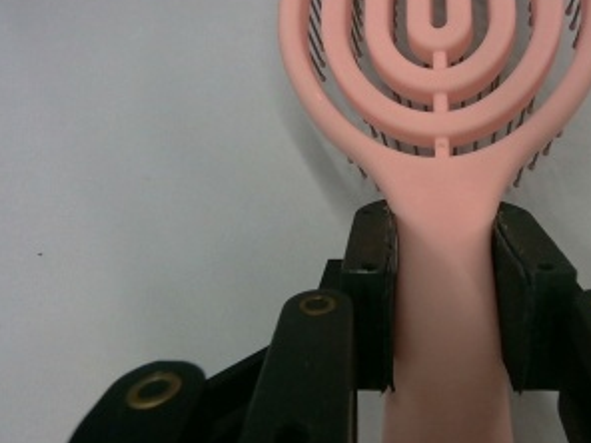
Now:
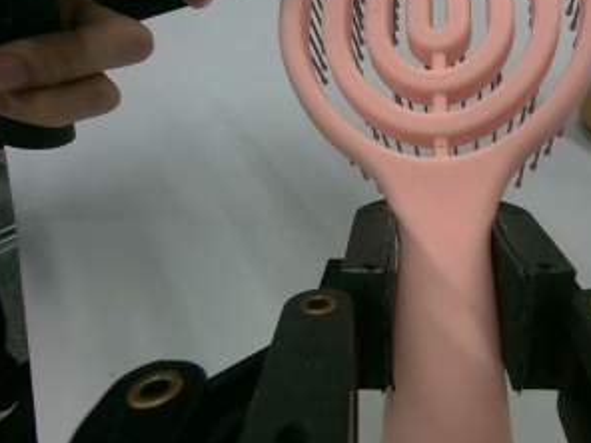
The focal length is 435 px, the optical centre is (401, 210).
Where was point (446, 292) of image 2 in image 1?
moved
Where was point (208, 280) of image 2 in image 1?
[184, 108]
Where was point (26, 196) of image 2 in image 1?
out of view
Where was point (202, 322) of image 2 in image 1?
[177, 179]
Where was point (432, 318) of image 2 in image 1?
moved
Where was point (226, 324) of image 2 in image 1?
[215, 186]
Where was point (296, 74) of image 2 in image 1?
moved
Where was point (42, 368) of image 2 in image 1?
out of view
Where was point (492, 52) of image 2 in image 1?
moved
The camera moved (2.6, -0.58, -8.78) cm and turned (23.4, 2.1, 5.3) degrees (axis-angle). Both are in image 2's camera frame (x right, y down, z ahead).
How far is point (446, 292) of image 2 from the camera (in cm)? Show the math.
Same point in image 1: it moved, so can't triangulate
Depth by eye ≈ 7.6 cm
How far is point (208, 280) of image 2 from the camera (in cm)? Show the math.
Same point in image 1: (184, 108)
Lens distortion: small
Without the rotation = (184, 108) rotated by (-23.4, -2.1, -5.3) degrees = (164, 310)
Parallax in x = 164 − 208 = -44 px
Pixels from centre = 164 − 401 = -237 px
Depth = (focal length × move right − pixels from centre × move ahead) ÷ parallax = (435 × 2.6 − (-237) × (-8.78)) ÷ (-44) = (1131 − 2080.86) ÷ (-44) = -949.86 ÷ (-44) = 21.6 cm
